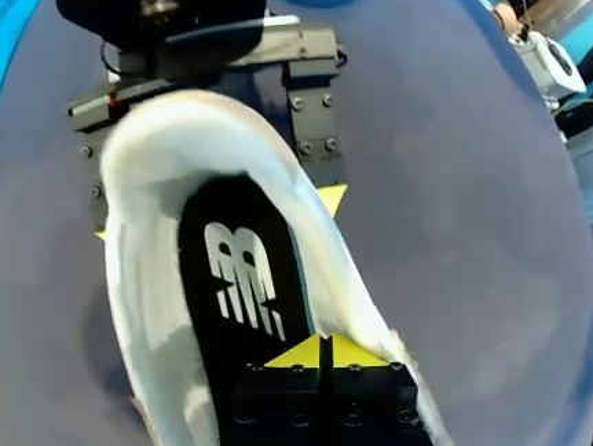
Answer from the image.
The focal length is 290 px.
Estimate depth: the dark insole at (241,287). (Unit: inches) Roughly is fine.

5 in.

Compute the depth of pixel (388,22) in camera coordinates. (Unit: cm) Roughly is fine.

23 cm.

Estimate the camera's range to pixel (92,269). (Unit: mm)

154 mm.

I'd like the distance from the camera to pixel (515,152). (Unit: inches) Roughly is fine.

9 in.

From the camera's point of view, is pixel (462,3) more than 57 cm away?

No.

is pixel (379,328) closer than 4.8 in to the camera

Yes.

